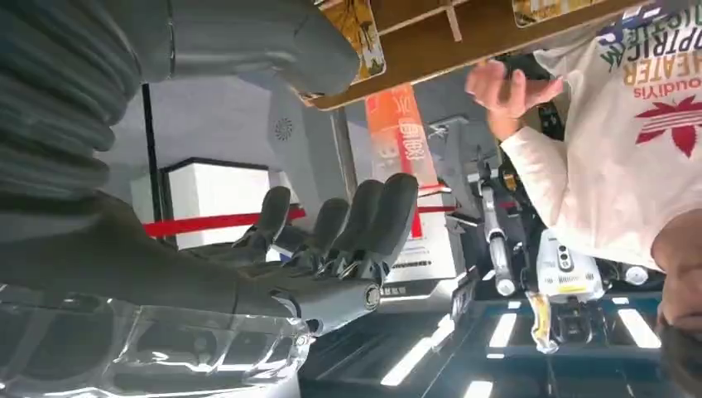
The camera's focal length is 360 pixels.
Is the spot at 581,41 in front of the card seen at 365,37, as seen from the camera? No
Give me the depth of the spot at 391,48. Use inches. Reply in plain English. Looking through the camera, the spot at 391,48 is about 8.4 inches away.
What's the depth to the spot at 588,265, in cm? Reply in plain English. The z-distance from the camera to the spot at 588,265 is 172.9 centimetres.
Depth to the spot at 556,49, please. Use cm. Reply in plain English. The range from the camera to the spot at 556,49 is 80.1 centimetres.
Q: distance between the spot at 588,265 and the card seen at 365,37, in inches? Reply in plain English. As the crow flies, the spot at 588,265 to the card seen at 365,37 is 77.0 inches.
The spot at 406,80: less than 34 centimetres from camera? Yes
